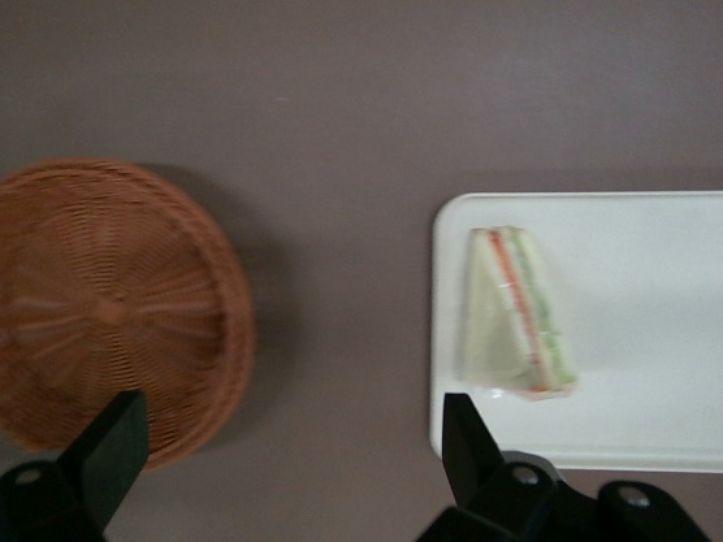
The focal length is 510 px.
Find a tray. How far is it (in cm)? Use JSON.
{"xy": [671, 308], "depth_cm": 45.5}
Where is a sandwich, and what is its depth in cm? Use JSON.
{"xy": [518, 315], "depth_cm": 40.3}
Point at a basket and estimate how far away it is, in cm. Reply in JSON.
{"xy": [87, 308], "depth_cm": 48.7}
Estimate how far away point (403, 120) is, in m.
0.45
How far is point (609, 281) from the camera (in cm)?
45.5
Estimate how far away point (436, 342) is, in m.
0.47
